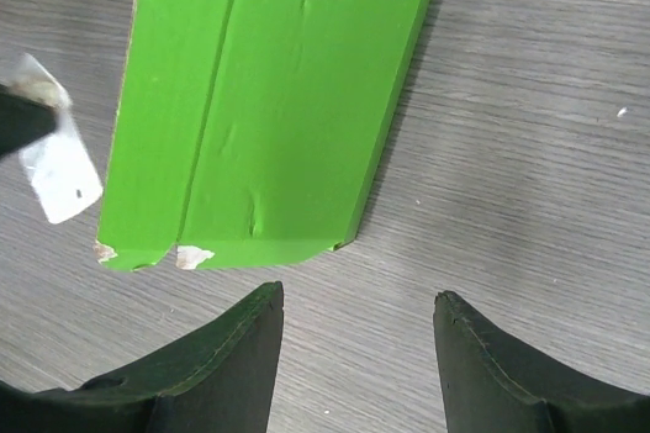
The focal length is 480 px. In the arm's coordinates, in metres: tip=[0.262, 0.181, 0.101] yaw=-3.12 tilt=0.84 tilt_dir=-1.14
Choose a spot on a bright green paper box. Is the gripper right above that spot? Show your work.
Bright green paper box: pixel (271, 49)
Where the gripper would land: (434, 258)
Offset right in the image ≈ -0.030 m
Offset up in the image ≈ 0.078 m
Image right, in the arm's axes = (cos(yaw), sin(yaw)) = (cos(-3.12), sin(-3.12)) = (-1.000, -0.022)
Image up, in the arm's axes = (-sin(yaw), cos(yaw)) = (0.022, -1.000)
Move = offset right * image right + offset up * image up = -0.030 * (-1.000, -0.022) + 0.078 * (0.022, -1.000) = (0.032, -0.077) m
Target = tip + move = (0.262, 0.181) + (0.032, -0.077) = (0.294, 0.104) m
Distance to move = sqrt(0.032^2 + (-0.077)^2) = 0.083 m
Lined up (within 0.02 m)? 0.083 >= 0.02, so no
